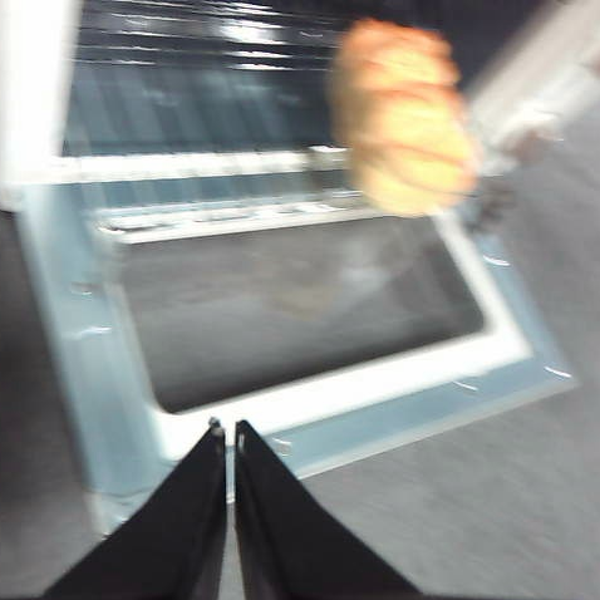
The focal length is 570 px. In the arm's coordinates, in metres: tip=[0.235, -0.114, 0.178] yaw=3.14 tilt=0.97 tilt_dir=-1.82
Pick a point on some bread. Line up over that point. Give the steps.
Bread: at (404, 119)
Spot straight below the gripper: (118, 536)
Error right in the image ≈ 0.101 m
Error up in the image ≈ 0.175 m
Image right, in the arm's axes = (cos(yaw), sin(yaw)) = (cos(3.14), sin(3.14)) = (-1.000, 0.002)
Image up, in the arm's axes = (-sin(yaw), cos(yaw)) = (-0.002, -1.000)
Move = error right * image right + error up * image up = 0.101 * (-1.000, 0.002) + 0.175 * (-0.002, -1.000) = (-0.101, -0.175) m
Target = tip + move = (0.235, -0.114) + (-0.101, -0.175) = (0.134, -0.289) m
Length of the move = sqrt((-0.101)^2 + (-0.175)^2) = 0.202 m
Lined up to begin with (within 0.02 m)? 0.202 >= 0.02, so no
